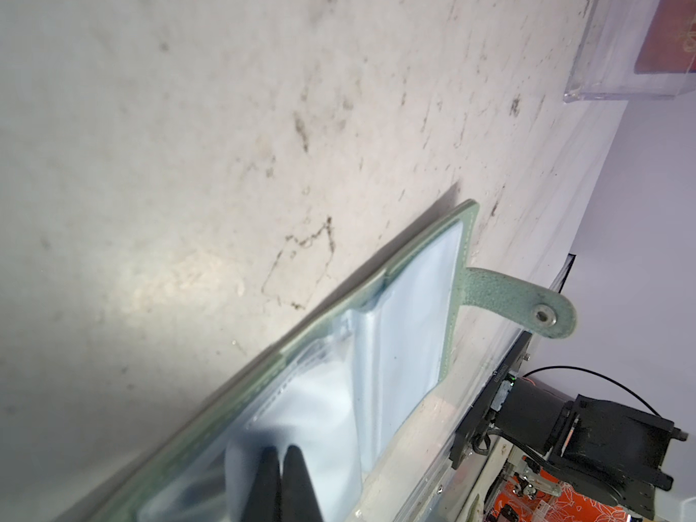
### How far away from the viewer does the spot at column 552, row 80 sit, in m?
Roughly 0.175 m.

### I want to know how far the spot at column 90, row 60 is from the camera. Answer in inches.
The camera is 1.4 in from the spot at column 90, row 60.

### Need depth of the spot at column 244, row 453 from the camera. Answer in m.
I'd estimate 0.078 m.

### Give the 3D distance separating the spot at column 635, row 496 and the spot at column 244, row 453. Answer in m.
I'd say 0.452 m.

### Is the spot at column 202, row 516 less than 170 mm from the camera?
Yes.

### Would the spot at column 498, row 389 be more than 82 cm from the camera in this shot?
No.

